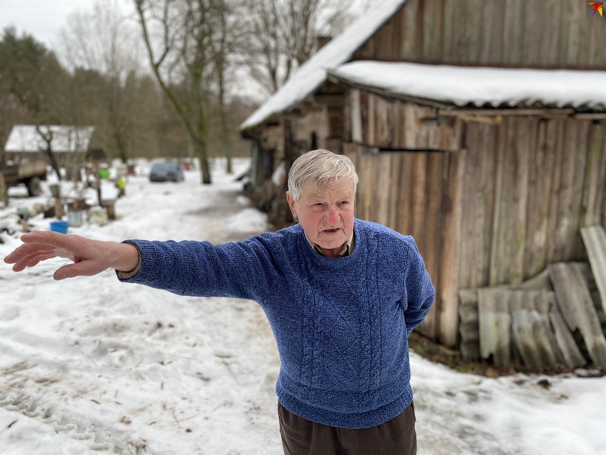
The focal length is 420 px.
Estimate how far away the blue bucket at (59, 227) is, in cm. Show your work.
Endpoints: (49, 225), (68, 225)
Actual span ≈ 30.7 cm
Apparent span = 68 - 49 = 19 px
Distance = focal length × actual span / apparent span = 420 × 30.7 / 19 = 678.6 cm
